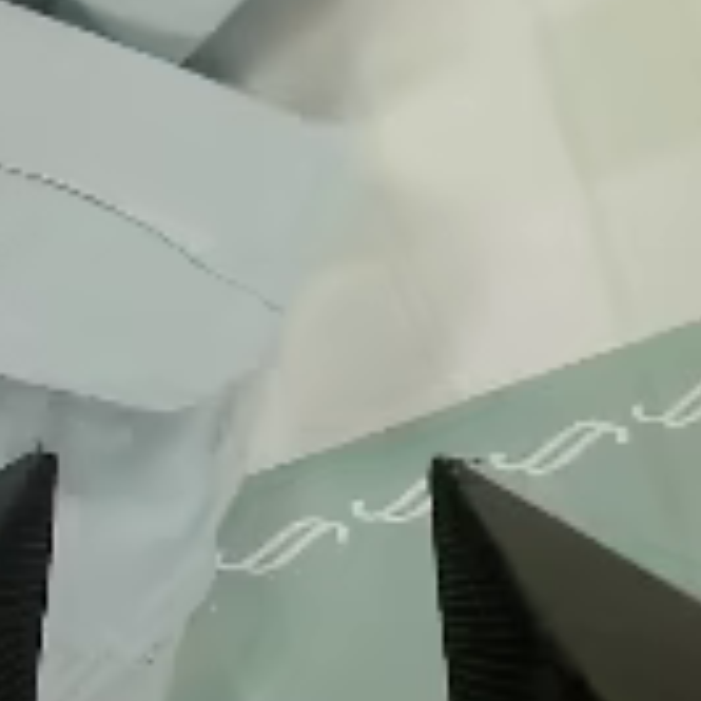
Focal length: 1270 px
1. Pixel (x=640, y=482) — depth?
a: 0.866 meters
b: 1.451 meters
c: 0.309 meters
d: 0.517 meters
c: 0.309 meters
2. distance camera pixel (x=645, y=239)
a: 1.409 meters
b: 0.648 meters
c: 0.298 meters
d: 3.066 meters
c: 0.298 meters
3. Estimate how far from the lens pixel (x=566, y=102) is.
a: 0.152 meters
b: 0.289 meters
b: 0.289 meters
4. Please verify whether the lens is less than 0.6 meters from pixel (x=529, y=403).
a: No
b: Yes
b: Yes
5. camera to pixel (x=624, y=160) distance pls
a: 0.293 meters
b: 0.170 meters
a: 0.293 meters
